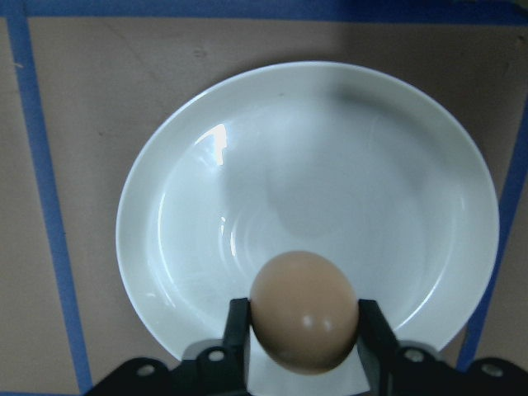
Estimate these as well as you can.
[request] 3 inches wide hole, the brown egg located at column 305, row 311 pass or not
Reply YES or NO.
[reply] YES.
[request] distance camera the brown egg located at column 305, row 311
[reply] 5.2 inches.
